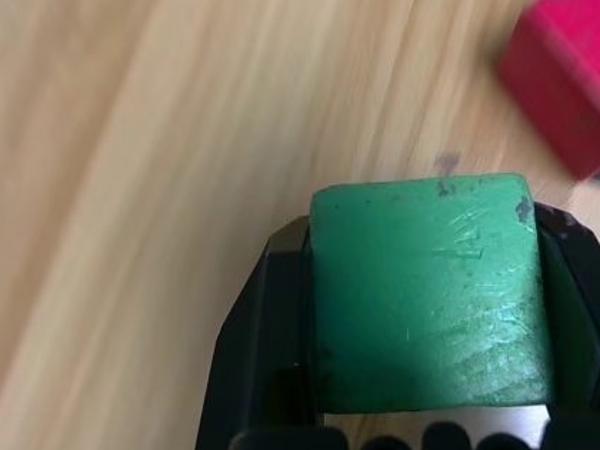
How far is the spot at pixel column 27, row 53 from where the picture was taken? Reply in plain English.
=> Maybe 180 mm.
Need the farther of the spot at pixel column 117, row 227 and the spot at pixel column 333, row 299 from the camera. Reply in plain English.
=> Looks like the spot at pixel column 117, row 227.
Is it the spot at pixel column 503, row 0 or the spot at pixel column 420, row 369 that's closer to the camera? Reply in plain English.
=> Pretty sure it's the spot at pixel column 420, row 369.
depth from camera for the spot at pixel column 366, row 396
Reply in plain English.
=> Around 97 mm.
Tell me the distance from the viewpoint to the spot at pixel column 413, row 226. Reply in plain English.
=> Roughly 102 mm from the viewpoint.
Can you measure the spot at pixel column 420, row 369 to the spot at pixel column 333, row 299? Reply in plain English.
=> roughly 19 mm
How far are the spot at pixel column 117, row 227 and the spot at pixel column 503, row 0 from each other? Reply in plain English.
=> Looks like 133 mm.
